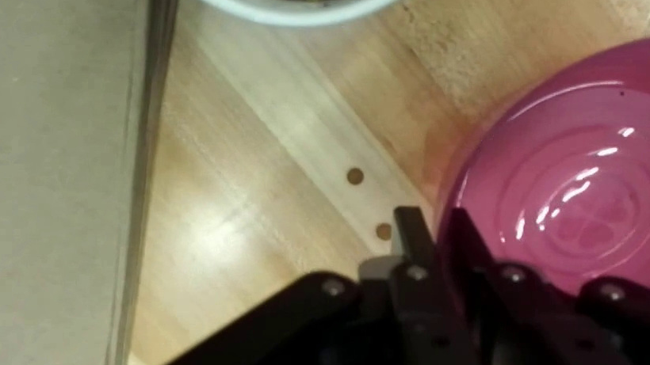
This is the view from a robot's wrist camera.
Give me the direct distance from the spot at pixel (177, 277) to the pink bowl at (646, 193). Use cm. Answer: 16.2 centimetres
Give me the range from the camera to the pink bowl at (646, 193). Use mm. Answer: 180 millimetres
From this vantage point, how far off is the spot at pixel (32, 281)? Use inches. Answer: 8.2 inches
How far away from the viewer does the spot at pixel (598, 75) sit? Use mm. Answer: 169 millimetres
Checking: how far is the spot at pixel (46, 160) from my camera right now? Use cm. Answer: 19.2 centimetres
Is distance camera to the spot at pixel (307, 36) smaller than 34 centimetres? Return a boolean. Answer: true
